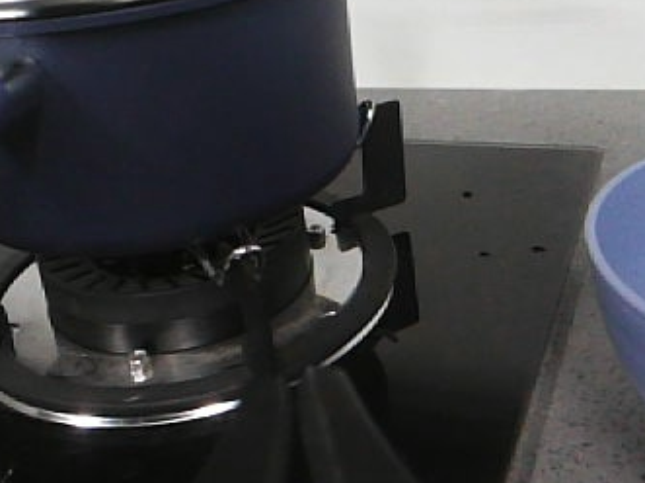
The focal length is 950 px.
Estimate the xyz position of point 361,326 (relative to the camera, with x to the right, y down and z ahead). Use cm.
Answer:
(1.5, 3.2, 36.1)

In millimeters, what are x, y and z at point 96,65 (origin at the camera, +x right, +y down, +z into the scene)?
(-67, -52, 278)

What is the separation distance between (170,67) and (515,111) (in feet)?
1.072

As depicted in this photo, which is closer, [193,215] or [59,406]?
[193,215]

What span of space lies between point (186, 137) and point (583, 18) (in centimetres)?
36.0

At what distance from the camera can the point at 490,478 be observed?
29.3 centimetres

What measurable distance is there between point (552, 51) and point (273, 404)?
52.7 centimetres

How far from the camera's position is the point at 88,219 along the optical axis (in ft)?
0.993

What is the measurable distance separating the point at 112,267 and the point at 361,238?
0.369 ft

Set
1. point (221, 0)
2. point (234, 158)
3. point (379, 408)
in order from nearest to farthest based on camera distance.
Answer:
point (221, 0) < point (234, 158) < point (379, 408)

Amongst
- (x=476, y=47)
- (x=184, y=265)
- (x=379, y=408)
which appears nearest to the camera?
(x=379, y=408)

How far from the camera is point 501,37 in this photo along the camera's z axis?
0.597 metres

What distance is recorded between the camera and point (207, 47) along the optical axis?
285 millimetres

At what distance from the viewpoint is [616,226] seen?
296mm

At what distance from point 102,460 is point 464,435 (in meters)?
0.119

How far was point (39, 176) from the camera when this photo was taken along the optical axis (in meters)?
0.298

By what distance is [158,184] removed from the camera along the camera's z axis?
29.9cm

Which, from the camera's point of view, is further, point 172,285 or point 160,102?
point 172,285

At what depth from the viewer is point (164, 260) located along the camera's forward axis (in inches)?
13.84

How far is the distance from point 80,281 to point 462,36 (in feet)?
1.110

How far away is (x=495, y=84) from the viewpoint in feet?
2.013

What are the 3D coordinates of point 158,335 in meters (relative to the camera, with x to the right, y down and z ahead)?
(-0.060, 0.034, 0.350)

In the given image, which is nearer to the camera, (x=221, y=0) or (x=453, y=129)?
(x=221, y=0)
